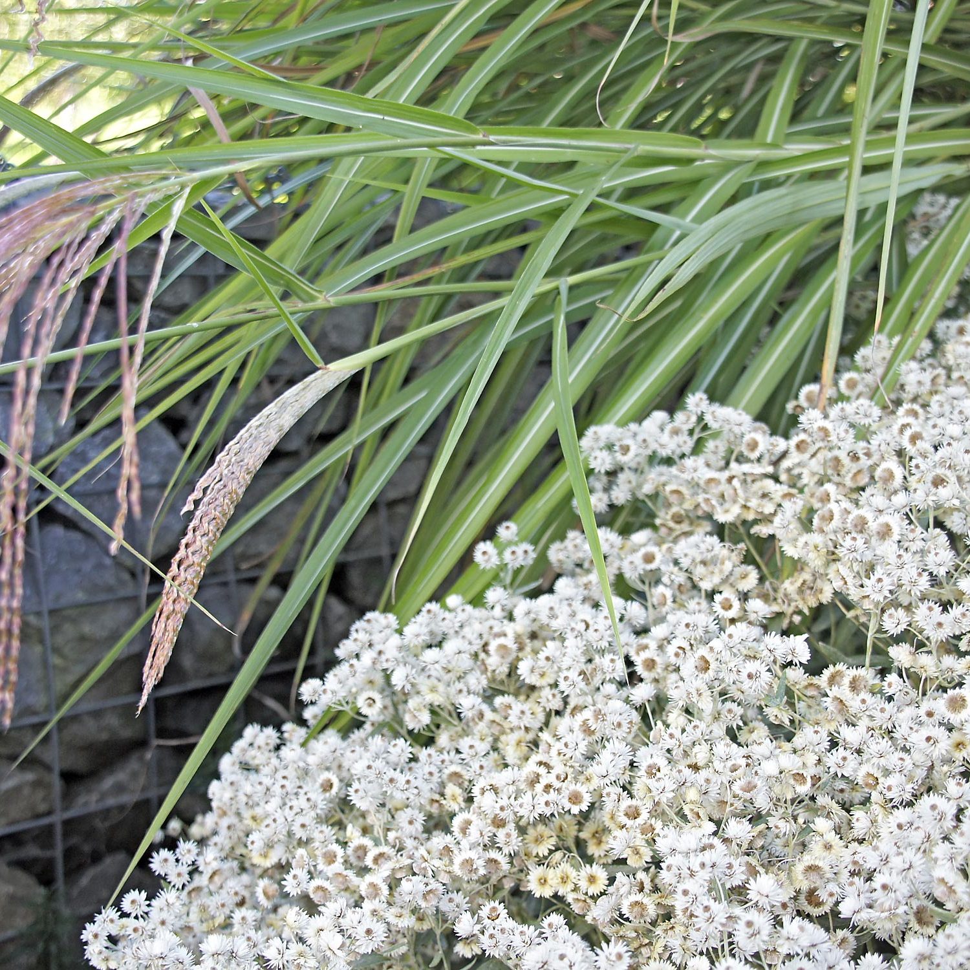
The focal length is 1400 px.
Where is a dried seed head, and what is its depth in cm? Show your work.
Pixel: (222, 507)
Edge pixels: (138, 708), (318, 370)
Apparent span = sqrt((318 - 138)**2 + (708 - 370)**2) = 383 px
True span ~ 22.1 cm
Depth = focal length * true span / apparent span = 1400 * 22.1 / 383 = 80.8 cm
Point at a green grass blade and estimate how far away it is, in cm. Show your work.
Pixel: (502, 337)
Edge pixels: (401, 559), (610, 172)
Apparent span = sqrt((610 - 401)**2 + (559 - 172)**2) = 440 px
True span ~ 30.3 cm
Depth = focal length * true span / apparent span = 1400 * 30.3 / 440 = 96.4 cm
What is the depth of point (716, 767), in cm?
88.2
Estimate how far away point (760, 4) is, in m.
1.240
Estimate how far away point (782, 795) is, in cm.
87.0
